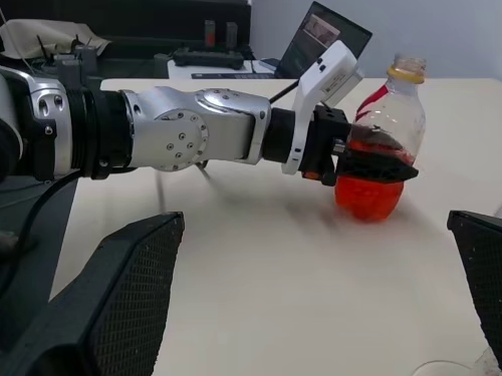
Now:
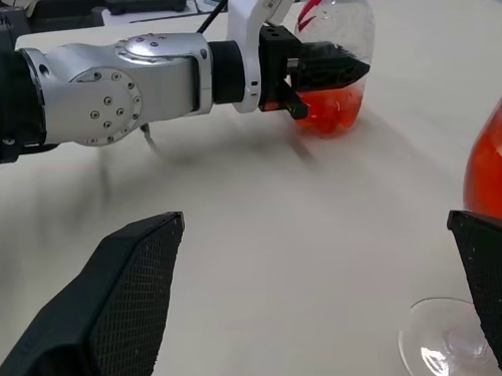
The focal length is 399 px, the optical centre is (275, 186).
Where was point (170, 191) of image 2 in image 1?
[210, 225]
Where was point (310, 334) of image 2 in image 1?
[322, 374]
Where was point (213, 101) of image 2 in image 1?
[261, 156]
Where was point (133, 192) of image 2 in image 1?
hidden
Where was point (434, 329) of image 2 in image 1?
out of view
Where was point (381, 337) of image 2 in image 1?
out of view
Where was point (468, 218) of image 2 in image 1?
on the gripper
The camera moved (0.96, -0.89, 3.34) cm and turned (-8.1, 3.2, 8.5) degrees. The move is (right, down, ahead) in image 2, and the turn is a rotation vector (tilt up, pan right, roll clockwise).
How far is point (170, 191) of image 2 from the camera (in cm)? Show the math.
In image 1: (210, 225)
Lens distortion: small
Corrected for the turn = (210, 225) rotated by (8.1, -3.2, -8.5) degrees = (190, 180)
Disparity in x = 190 - 170 = 20 px
Pixels from centre = 190 - 275 = -85 px
Depth = (focal length * move right - pixels from centre * move ahead) / disparity = (399 * 0.96 - (-85) * 3.34) / 20 = (383.04 - (-283.9)) / 20 = 666.94 / 20 = 33.3 cm
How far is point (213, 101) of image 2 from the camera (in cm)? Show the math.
In image 1: (261, 156)
Lens distortion: small
Corrected for the turn = (261, 156) rotated by (8.1, -3.2, -8.5) degrees = (230, 102)
Disparity in x = 230 - 213 = 17 px
Pixels from centre = 230 - 275 = -45 px
Depth = (focal length * move right - pixels from centre * move ahead) / disparity = (399 * 0.96 - (-45) * 3.34) / 17 = (383.04 - (-150.3)) / 17 = 533.34 / 17 = 31.4 cm
